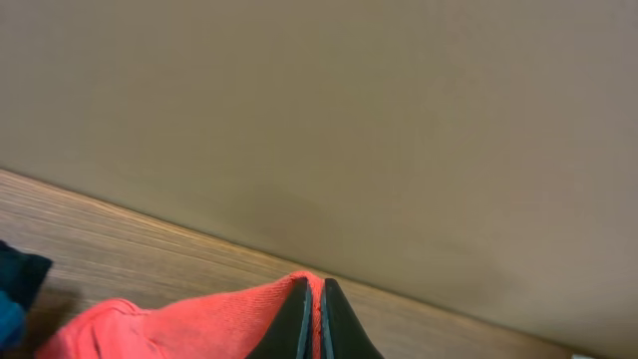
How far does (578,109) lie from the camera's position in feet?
0.91

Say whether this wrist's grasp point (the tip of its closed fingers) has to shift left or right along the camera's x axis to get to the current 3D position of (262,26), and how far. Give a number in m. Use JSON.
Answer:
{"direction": "left", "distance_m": 0.040}

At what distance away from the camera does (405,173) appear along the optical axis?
0.33 meters

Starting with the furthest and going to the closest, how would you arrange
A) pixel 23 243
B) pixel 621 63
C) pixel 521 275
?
pixel 521 275, pixel 23 243, pixel 621 63

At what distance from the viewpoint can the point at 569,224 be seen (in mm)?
385

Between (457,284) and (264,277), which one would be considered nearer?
(264,277)

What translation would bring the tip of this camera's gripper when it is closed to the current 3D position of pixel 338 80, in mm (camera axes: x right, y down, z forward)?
(16, -114, 165)

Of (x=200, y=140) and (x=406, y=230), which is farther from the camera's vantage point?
(x=406, y=230)

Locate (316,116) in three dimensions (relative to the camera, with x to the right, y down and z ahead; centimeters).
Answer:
(-0.3, -5.6, 28.3)

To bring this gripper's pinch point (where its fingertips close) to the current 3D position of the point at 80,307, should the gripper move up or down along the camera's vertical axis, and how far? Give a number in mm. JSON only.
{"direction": "down", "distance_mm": 79}

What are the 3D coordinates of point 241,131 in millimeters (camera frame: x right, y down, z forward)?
(-71, -45, 294)

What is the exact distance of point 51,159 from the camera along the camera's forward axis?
31.7cm

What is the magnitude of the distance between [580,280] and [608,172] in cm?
23.5

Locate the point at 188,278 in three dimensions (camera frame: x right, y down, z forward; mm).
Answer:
(-142, 106, 348)

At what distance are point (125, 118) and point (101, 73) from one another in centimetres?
4.2

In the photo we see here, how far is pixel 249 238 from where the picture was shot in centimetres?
40.4

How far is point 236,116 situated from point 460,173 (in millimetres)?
225

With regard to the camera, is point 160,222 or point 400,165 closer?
point 400,165

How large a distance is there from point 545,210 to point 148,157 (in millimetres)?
434

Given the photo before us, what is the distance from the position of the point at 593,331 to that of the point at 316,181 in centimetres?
64.2

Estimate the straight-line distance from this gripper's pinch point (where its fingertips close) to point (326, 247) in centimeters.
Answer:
32.6

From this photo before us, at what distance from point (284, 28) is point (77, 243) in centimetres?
28.6

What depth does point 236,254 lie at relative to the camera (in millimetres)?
398

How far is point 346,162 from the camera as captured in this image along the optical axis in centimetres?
31.9

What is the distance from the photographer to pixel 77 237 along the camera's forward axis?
318mm

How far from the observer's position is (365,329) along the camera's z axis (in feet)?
1.38

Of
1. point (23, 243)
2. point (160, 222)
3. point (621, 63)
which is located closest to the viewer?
point (621, 63)
